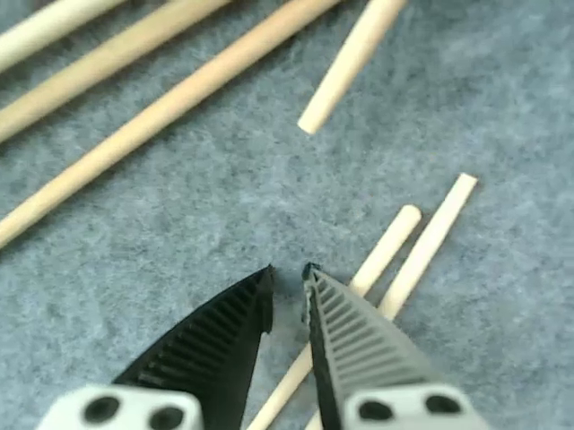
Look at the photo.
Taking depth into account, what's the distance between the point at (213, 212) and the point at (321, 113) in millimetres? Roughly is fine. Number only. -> 41
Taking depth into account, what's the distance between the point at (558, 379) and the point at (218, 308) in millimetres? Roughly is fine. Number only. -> 119
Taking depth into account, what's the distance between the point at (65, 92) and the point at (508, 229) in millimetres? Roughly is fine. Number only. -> 121
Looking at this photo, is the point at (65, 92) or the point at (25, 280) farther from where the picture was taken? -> point at (25, 280)
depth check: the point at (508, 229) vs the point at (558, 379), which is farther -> point at (558, 379)
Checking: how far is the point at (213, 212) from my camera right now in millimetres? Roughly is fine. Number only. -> 114
